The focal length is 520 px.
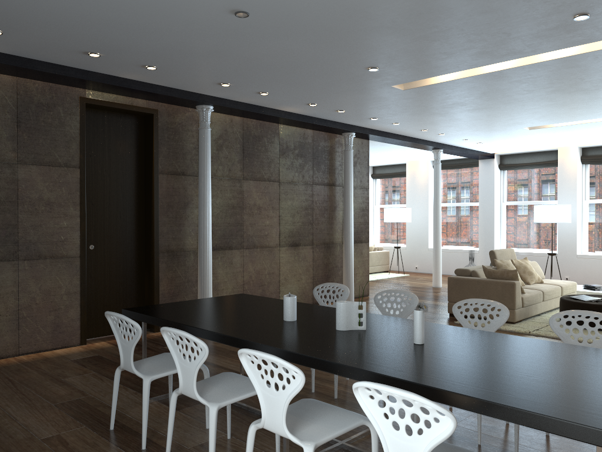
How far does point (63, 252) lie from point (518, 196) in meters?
10.4

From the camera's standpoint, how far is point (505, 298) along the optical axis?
706cm

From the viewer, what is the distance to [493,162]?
12.5 meters

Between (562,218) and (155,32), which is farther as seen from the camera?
(562,218)

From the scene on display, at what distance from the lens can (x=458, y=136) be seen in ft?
32.3

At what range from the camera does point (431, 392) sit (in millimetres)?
2146

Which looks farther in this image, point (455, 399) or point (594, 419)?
point (455, 399)

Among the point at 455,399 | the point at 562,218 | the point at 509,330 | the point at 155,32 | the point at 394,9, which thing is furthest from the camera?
the point at 562,218

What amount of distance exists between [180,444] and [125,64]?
3.75 metres

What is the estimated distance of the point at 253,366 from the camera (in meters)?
2.48

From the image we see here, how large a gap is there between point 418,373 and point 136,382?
3041 millimetres

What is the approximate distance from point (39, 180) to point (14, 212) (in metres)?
0.41

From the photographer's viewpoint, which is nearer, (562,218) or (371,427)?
(371,427)

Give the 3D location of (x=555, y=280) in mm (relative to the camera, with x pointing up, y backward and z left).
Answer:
(-924, -8861, -4331)

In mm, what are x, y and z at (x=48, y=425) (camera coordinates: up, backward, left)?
(-1377, -3607, 1747)

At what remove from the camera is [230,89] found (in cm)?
632

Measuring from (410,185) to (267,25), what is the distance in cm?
1048

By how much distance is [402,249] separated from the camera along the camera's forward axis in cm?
1435

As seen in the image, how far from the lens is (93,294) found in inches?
246

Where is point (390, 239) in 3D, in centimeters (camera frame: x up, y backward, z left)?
(-38, -1504, -259)

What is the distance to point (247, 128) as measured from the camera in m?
7.61

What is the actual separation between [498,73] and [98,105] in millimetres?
4496

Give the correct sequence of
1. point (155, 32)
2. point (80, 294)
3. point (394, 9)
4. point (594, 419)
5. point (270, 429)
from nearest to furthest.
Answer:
1. point (594, 419)
2. point (270, 429)
3. point (394, 9)
4. point (155, 32)
5. point (80, 294)
